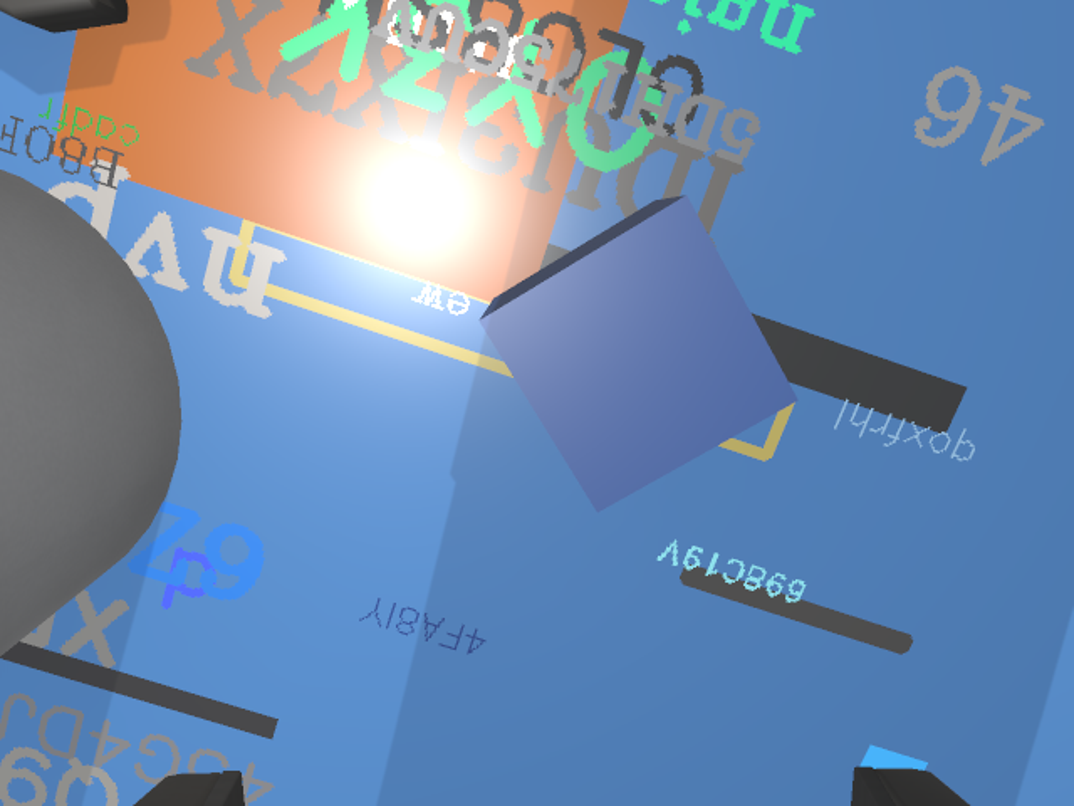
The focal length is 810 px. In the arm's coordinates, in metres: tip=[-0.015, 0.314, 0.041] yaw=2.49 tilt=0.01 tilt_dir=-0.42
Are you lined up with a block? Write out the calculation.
Block: at (638, 351)
Spot straight below the gripper: (546, 593)
Offset right in the image ~ 0.012 m
Offset up in the image ~ 0.048 m
Image right, in the arm's axes = (cos(yaw), sin(yaw)) = (cos(2.49), sin(2.49)) = (-0.795, 0.606)
Image up, in the arm's axes = (-sin(yaw), cos(yaw)) = (-0.606, -0.795)
Move = offset right * image right + offset up * image up = 0.012 * (-0.795, 0.606) + 0.048 * (-0.606, -0.795) = (-0.039, -0.031) m
New position = tip + move = (-0.015, 0.314) + (-0.039, -0.031) = (-0.054, 0.283) m
Length of the move = sqrt((-0.039)**2 + (-0.031)**2) = 0.050 m
Lined up (within 0.02 m)? 0.050 >= 0.02, so no
